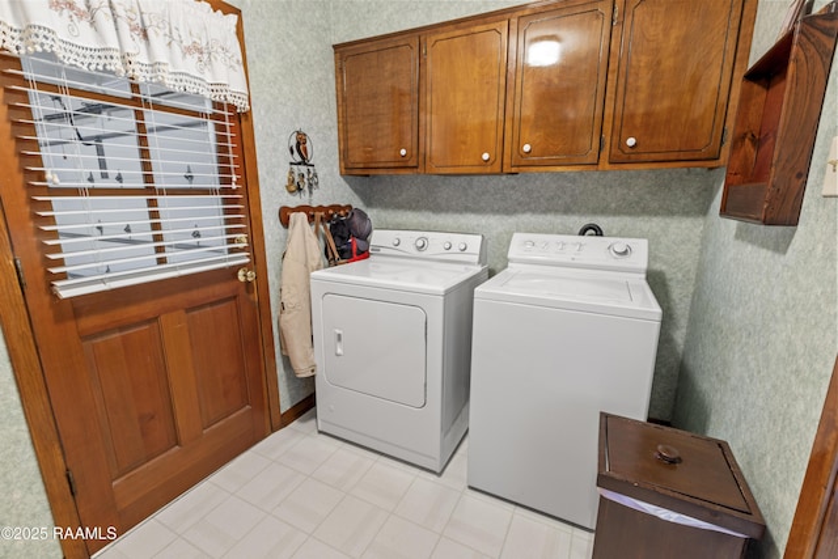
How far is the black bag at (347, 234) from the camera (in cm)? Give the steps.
Opposite edges: (351, 207), (366, 254)
Real span ≈ 31.2 cm
Span in pixels = √((366 - 351)² + (254 - 207)²) = 49 px
Focal length ≈ 370 px
Distance from the camera = focal length × real span / span in pixels = 370 × 31.2 / 49 = 235.6 cm
